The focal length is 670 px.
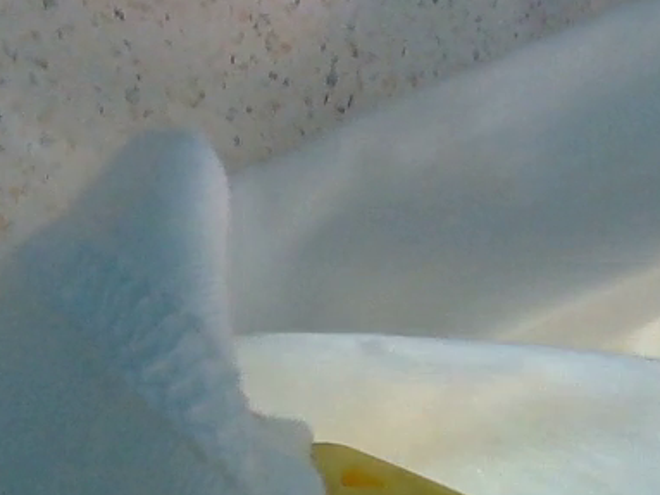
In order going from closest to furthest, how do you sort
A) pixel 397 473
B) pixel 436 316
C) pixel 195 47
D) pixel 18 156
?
pixel 397 473 → pixel 18 156 → pixel 195 47 → pixel 436 316

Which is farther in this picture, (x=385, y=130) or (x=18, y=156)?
(x=385, y=130)

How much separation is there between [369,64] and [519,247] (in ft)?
0.25

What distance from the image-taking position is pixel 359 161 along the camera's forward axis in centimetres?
20.4

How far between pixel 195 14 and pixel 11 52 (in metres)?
0.05

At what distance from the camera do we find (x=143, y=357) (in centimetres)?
6.0

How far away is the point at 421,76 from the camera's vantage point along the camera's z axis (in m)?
0.23

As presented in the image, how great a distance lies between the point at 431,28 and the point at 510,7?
5.2cm

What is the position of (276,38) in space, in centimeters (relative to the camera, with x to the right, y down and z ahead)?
(-1.6, -6.1, 19.4)

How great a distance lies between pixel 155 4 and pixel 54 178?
54mm

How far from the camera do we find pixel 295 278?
19.2 cm

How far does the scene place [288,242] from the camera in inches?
7.56

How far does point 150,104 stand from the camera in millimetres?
167

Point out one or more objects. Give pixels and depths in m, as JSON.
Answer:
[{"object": "white fabric", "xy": [109, 388], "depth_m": 0.058}]

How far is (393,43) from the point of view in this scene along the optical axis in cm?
22.5

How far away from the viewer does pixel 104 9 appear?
16.0 cm

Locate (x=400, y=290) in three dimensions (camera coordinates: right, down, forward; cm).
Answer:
(2.1, 1.3, 20.2)

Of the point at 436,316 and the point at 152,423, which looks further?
the point at 436,316
